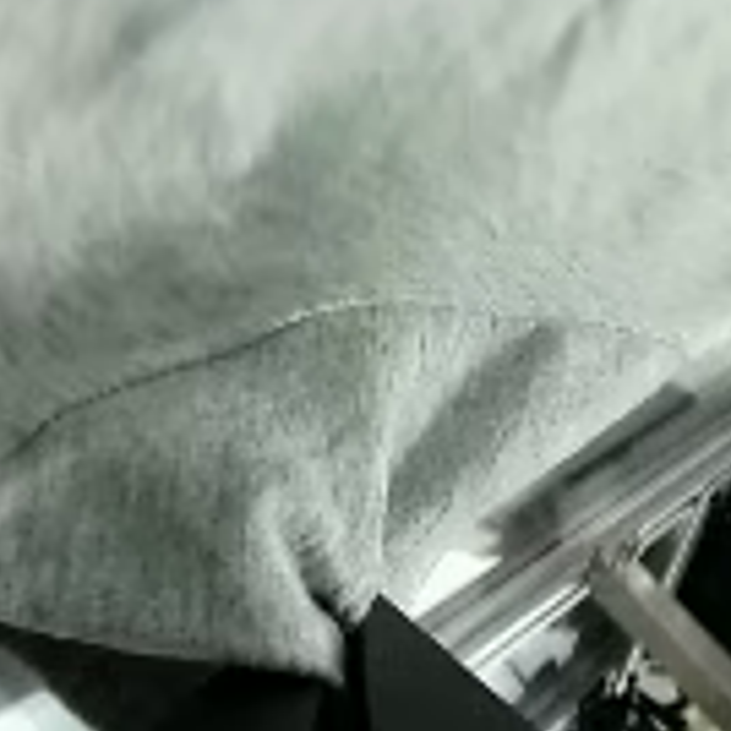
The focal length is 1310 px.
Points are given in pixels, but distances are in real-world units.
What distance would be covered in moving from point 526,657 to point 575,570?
0.063 metres

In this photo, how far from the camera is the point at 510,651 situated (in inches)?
21.82

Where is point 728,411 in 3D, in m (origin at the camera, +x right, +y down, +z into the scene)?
(0.203, 0.026, 0.737)

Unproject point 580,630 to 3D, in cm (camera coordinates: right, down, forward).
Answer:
(11.1, 13.7, 67.2)

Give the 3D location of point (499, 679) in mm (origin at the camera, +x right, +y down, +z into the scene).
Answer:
(63, 147, 609)

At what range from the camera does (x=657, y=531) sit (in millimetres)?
655

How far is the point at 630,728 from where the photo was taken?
0.759 m

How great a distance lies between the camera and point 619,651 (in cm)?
73.5

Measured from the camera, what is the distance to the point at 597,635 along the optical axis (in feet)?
2.294

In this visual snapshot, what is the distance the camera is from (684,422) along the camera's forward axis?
70.0 cm

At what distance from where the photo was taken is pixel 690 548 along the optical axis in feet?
2.345

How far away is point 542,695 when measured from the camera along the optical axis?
0.675 meters

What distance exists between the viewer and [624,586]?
1.892 feet
